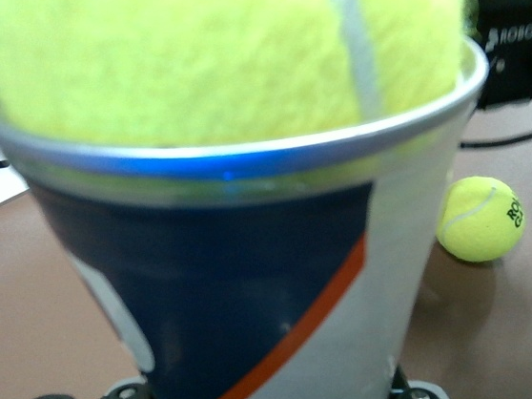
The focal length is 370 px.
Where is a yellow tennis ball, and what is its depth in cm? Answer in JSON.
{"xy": [481, 223], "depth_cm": 27.4}
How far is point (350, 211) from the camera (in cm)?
7.1
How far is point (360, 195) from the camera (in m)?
0.07
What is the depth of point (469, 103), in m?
0.08
